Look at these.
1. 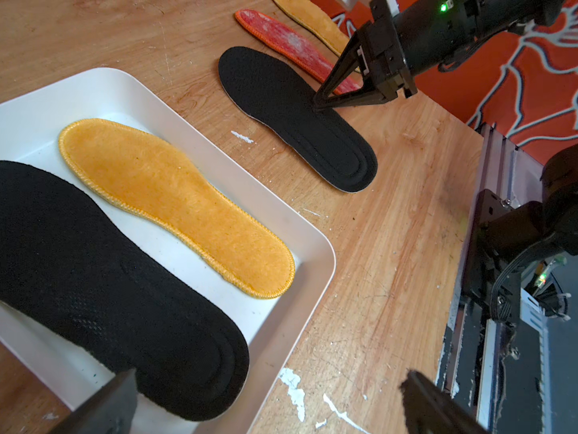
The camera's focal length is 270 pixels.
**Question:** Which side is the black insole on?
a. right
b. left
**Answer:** b. left

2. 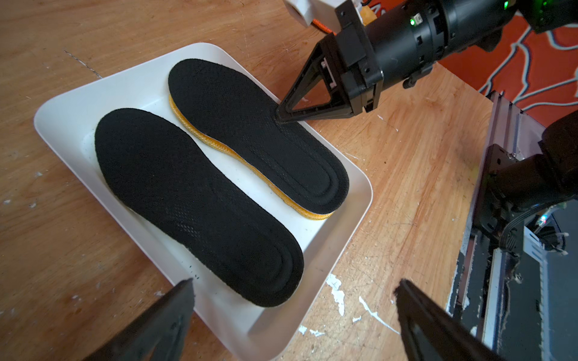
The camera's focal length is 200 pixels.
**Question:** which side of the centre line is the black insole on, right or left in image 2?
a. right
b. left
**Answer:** b. left

